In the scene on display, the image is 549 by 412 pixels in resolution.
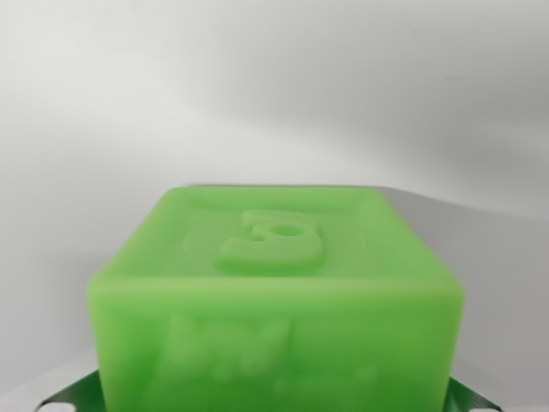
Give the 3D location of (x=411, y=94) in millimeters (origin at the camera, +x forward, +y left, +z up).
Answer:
(103, -31, 27)

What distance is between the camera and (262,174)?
4.30 inches

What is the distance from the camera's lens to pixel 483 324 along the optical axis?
121 millimetres

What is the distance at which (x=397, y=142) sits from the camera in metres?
0.107

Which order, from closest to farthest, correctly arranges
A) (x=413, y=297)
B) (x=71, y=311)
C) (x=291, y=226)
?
(x=413, y=297) → (x=291, y=226) → (x=71, y=311)

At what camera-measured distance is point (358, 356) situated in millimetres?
78

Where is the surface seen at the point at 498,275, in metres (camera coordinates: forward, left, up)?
(0.117, -0.058, -0.018)

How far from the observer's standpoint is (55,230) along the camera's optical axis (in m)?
0.114

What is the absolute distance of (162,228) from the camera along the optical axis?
0.092 meters

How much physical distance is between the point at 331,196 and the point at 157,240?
0.044 m

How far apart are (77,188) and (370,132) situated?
0.075 meters

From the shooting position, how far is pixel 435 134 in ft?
0.348

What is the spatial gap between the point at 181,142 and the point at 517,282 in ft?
0.314

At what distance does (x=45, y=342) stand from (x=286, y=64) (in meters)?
0.101

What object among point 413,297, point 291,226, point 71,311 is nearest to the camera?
point 413,297

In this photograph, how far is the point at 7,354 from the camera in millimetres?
125

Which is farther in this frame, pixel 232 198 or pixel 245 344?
pixel 232 198

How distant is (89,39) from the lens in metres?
0.100

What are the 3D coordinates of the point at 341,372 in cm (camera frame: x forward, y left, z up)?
(7.9, -1.1, -3.0)

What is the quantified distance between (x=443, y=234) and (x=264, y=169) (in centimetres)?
5.0

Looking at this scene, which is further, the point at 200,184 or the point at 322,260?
the point at 200,184

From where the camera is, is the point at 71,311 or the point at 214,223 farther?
the point at 71,311
